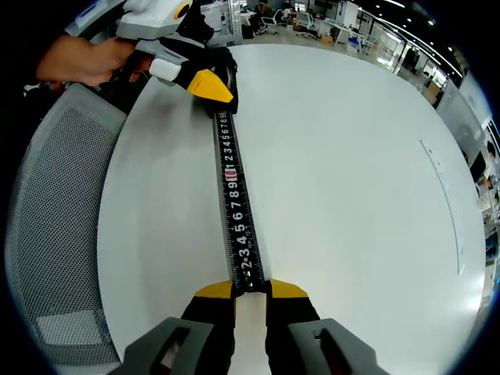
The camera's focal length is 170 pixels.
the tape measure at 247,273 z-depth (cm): 11
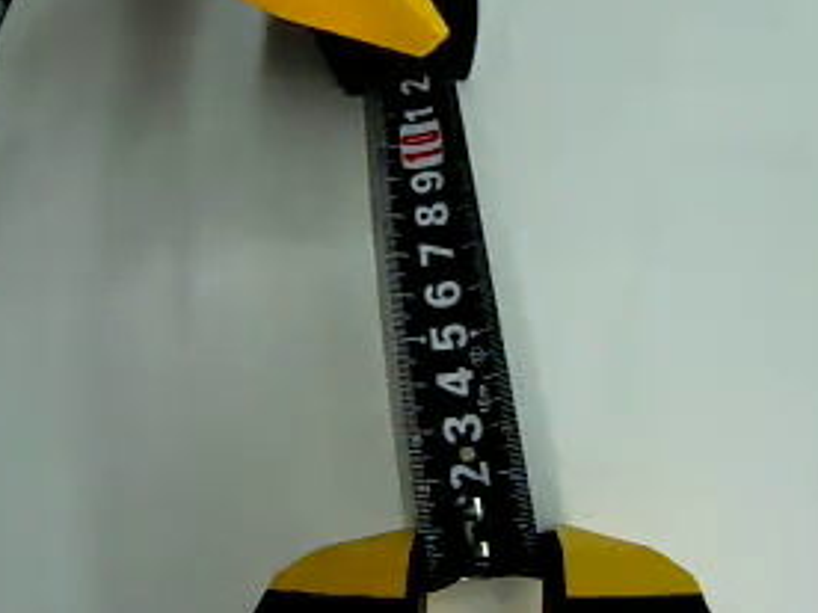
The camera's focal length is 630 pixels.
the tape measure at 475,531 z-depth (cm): 11
